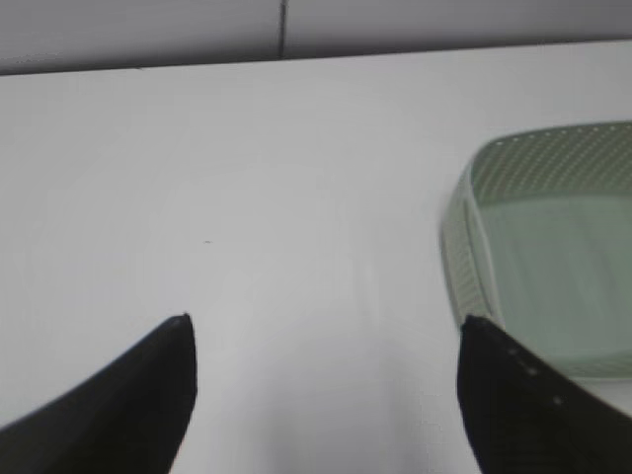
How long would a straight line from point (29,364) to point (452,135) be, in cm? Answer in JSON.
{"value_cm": 34.0}
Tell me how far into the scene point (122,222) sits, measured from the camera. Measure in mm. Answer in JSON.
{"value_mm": 337}
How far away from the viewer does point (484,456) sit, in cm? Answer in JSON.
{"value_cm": 10.4}
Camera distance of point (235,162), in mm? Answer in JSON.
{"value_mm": 362}
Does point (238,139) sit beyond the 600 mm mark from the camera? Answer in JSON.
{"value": false}
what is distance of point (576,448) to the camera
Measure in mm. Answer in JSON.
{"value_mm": 69}
